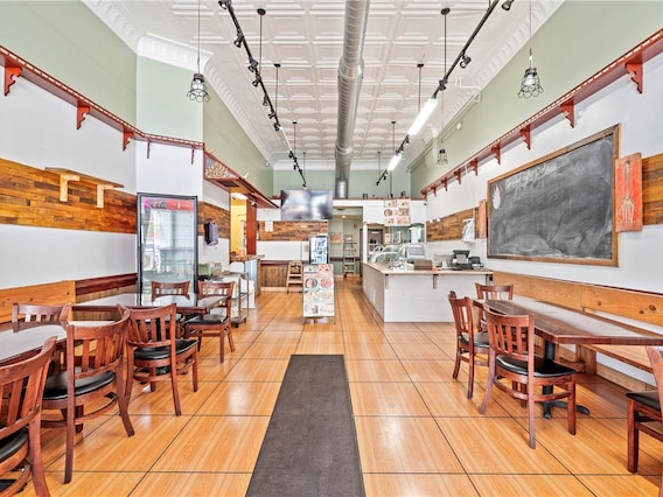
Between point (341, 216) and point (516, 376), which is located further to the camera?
point (341, 216)

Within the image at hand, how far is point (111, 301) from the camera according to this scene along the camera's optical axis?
4.45m

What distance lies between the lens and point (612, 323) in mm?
2760

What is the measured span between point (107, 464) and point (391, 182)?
12533mm

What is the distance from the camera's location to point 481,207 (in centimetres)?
636

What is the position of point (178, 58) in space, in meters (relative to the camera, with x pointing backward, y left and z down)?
(-5.59, 2.75, -3.40)

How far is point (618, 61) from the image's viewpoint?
3056mm

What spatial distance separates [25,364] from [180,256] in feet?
13.4

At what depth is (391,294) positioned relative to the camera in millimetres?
6103

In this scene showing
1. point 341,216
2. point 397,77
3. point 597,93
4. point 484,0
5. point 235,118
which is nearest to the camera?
point 597,93

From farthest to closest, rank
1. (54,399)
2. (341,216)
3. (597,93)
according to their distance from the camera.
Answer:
(341,216) > (597,93) > (54,399)

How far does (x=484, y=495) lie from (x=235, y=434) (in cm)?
182

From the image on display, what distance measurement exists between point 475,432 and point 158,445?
2.51 m

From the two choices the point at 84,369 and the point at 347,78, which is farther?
the point at 347,78

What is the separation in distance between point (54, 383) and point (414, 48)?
6.81 m

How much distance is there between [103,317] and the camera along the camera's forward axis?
4.31 meters

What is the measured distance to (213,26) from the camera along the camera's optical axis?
5.12m

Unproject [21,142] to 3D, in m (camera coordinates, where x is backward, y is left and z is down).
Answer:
(-3.13, 3.12, -1.06)

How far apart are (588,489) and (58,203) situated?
5.43 metres

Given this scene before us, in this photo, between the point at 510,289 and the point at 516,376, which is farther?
the point at 510,289

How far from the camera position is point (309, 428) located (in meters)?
2.61

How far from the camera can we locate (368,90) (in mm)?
7322

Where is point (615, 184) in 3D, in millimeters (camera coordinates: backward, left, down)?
(-3285, -2976, -668)
